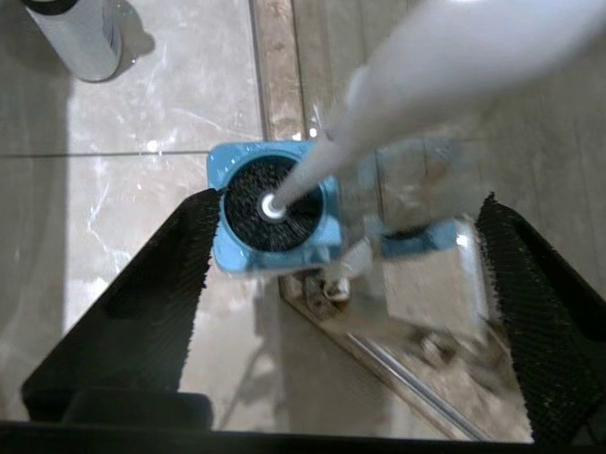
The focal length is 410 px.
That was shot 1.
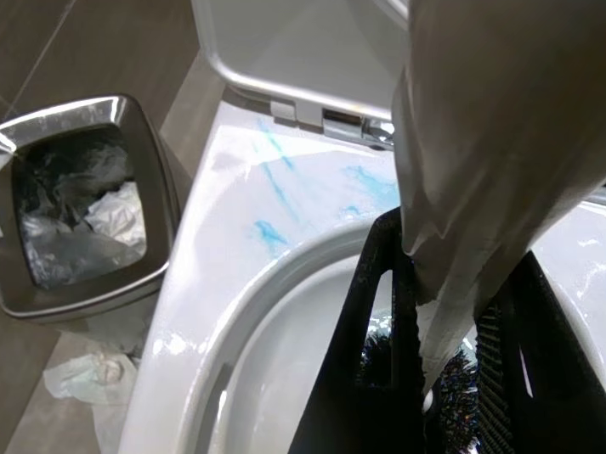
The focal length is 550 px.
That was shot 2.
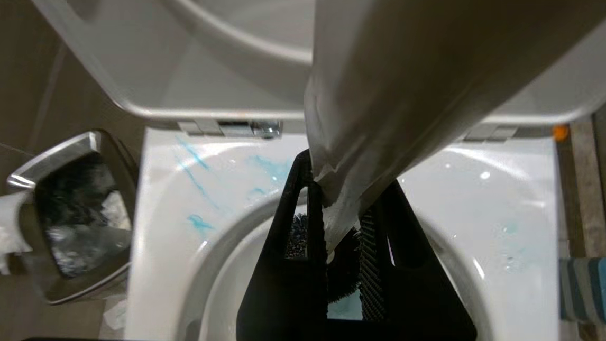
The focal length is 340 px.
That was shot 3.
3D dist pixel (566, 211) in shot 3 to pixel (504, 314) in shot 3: 527 millimeters
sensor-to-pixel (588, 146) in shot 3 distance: 670 millimeters
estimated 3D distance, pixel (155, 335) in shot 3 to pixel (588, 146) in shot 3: 821 millimeters
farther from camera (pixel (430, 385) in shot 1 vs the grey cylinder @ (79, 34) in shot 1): pixel (430, 385) in shot 1
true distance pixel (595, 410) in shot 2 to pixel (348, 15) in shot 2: 295 millimeters
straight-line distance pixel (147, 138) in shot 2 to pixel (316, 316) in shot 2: 267 millimeters
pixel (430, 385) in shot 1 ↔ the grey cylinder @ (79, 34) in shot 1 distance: 526 millimeters
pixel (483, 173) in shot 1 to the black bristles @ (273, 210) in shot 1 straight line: 345 millimeters
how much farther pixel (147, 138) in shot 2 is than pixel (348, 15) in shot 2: 275 millimeters
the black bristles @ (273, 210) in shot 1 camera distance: 333 millimeters
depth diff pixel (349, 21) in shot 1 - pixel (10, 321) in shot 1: 89 millimeters
